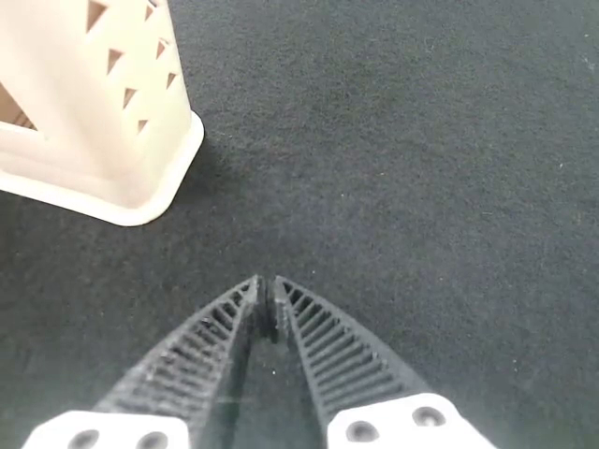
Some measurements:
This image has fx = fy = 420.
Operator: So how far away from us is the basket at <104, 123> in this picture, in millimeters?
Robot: 138 mm.
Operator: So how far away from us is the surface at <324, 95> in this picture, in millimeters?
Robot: 222 mm.
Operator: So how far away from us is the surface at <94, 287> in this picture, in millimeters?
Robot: 170 mm.
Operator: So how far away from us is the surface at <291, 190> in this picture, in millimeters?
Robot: 195 mm.
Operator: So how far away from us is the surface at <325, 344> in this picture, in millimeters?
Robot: 101 mm.
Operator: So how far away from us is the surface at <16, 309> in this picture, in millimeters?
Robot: 165 mm.
